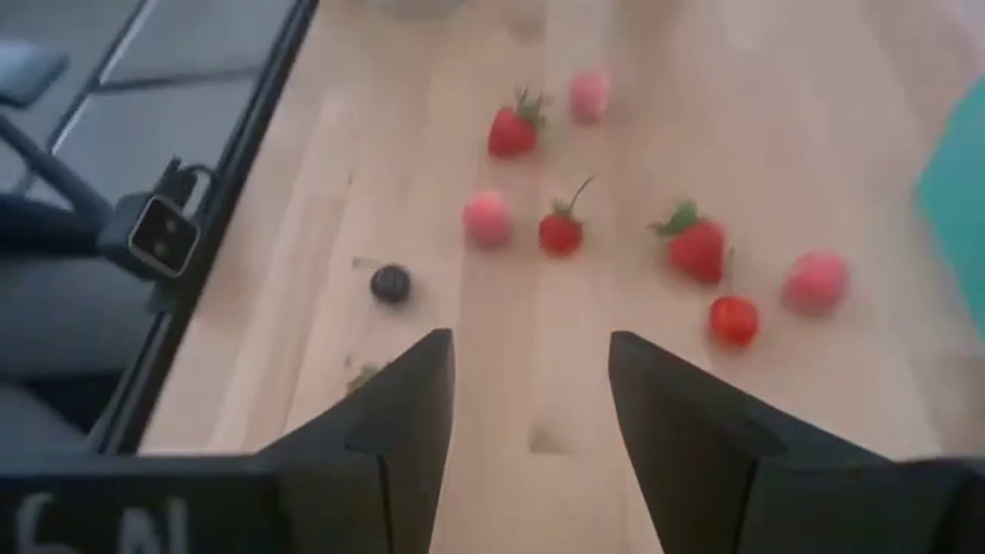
For alignment with the strawberries located at (562, 231), the direction of travel is right.
Laterally, the berry located at (391, 283) lies away from the gripper tips by 0.071 meters left.
The remaining forward travel before the fingers are even with the berry located at (391, 283) is 0.185 meters.
Judging by eye, the strawberries located at (562, 231) are 0.302 meters from the camera.
